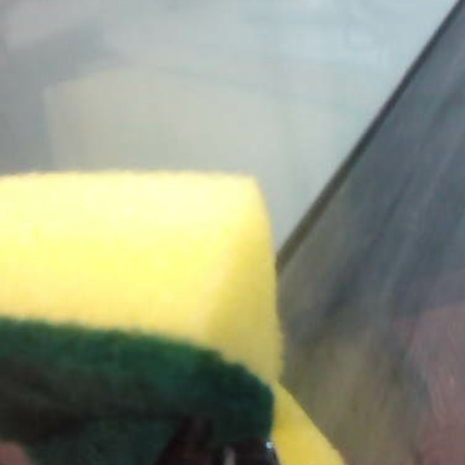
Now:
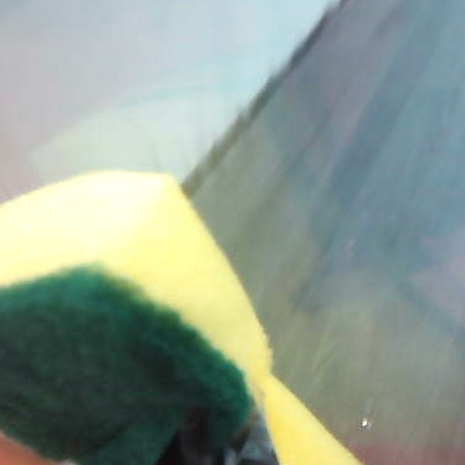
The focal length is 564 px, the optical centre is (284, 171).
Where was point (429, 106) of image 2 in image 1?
out of view
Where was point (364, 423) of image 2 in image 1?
out of view
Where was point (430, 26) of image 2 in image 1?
out of view
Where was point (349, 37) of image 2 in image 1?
[409, 125]
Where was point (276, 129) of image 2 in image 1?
[344, 220]
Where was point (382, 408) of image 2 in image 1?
out of view
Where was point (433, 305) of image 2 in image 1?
out of view
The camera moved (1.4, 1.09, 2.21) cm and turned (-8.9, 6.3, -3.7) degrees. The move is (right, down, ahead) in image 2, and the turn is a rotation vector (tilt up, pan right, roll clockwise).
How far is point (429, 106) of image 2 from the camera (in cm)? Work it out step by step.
In image 1: out of view, so can't triangulate
Depth ≈ 149.9 cm
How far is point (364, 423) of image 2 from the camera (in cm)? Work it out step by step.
In image 1: out of view, so can't triangulate
Depth ≈ 94.3 cm
